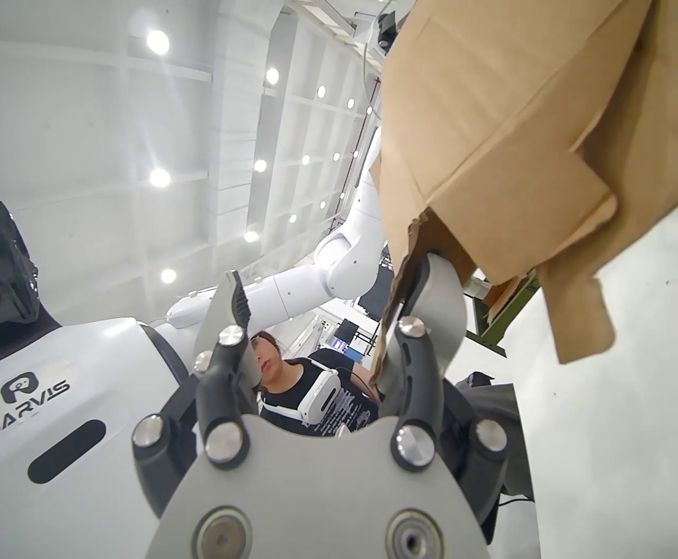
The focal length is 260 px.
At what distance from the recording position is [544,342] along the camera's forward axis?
35.2cm

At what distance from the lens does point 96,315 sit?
11.753ft

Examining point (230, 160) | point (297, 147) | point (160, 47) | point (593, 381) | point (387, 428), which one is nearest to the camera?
point (387, 428)

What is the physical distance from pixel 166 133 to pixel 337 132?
3.799 metres

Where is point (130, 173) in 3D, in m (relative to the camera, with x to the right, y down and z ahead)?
(-2.821, -1.308, 3.390)

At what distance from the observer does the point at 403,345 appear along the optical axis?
0.087m

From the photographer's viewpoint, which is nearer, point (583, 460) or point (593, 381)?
point (583, 460)

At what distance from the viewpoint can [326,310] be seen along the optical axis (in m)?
5.474

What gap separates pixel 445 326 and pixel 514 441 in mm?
520

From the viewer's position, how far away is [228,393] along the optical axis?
0.070 metres

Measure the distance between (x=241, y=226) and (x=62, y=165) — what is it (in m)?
2.741

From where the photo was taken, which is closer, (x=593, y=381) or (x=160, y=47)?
(x=593, y=381)

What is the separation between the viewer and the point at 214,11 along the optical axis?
10.496 feet

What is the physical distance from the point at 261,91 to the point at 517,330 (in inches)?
203.74

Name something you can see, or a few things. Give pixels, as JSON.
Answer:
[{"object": "carton", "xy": [503, 132]}]

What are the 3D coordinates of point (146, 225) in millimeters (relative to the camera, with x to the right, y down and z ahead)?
(-2878, -641, 3831)

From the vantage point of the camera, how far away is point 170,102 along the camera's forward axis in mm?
3404

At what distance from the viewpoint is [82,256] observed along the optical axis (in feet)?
10.785
